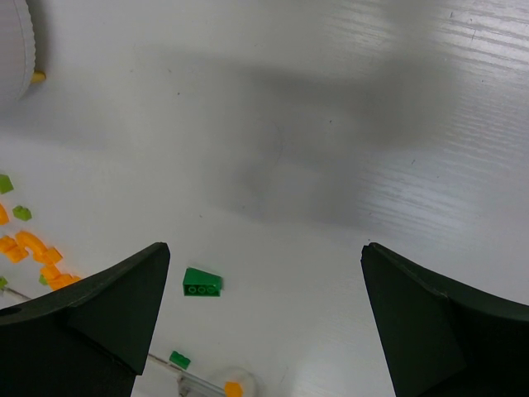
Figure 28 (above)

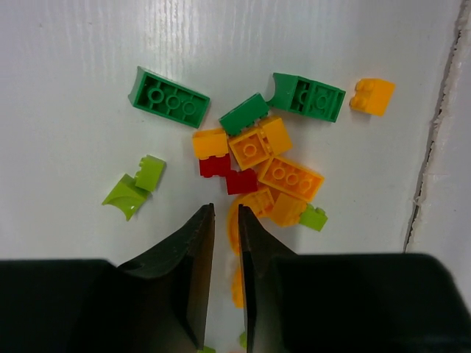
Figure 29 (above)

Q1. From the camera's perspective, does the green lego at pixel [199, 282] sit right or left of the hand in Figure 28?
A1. left

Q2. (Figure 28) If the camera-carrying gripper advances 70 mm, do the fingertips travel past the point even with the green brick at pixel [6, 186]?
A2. no

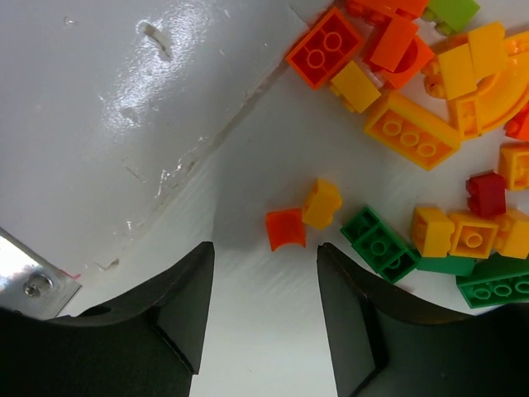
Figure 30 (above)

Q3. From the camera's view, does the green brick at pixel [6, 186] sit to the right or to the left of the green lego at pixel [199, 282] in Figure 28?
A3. left

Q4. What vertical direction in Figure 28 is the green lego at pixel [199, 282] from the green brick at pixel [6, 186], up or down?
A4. down

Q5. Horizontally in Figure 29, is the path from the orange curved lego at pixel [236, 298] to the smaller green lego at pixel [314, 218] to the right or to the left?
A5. right

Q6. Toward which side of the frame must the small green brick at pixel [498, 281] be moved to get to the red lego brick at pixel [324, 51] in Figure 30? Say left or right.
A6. left

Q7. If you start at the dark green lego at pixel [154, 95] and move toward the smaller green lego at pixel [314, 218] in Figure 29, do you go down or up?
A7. down

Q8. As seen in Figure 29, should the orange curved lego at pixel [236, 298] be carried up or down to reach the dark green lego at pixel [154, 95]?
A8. up

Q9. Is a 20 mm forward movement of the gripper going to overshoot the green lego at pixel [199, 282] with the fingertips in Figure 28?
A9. no

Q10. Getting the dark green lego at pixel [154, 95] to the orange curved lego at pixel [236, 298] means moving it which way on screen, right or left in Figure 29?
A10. right

